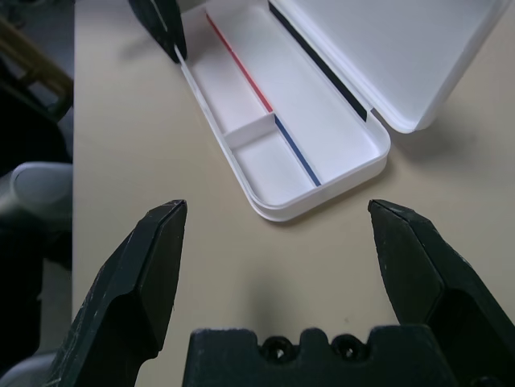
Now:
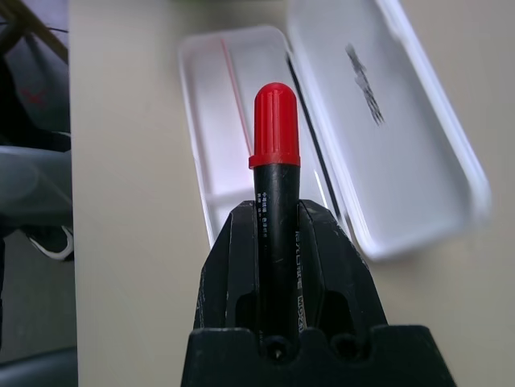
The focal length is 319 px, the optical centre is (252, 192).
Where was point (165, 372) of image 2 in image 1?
[190, 303]
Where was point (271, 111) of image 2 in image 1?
out of view
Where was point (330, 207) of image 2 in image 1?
[354, 111]
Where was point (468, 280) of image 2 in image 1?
out of view
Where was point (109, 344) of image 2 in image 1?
hidden
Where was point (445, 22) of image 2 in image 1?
out of view
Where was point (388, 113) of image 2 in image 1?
out of view
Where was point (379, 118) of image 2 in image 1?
out of view
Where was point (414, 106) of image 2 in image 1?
out of view
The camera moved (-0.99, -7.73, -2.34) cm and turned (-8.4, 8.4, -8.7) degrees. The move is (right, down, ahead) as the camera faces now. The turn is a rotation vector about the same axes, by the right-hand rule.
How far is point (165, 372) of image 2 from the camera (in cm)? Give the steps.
Match in image 1: (190, 303)
Lens distortion: small
Without the rotation = (190, 303) rotated by (8.4, -8.4, 8.7) degrees = (130, 242)
Shift in y = 242 - 372 = -130 px
Pixels from centre = 242 - 192 = 50 px
Depth = (focal length * move down - pixels from centre * move ahead) / shift = (319 * (-7.73) - 50 * (-2.34)) / (-130) = (-2465.87 - (-117)) / (-130) = -2348.87 / (-130) = 18.1 cm
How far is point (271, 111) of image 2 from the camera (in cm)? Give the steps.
Match in image 1: out of view, so can't triangulate
Depth by eye ~ 12.2 cm
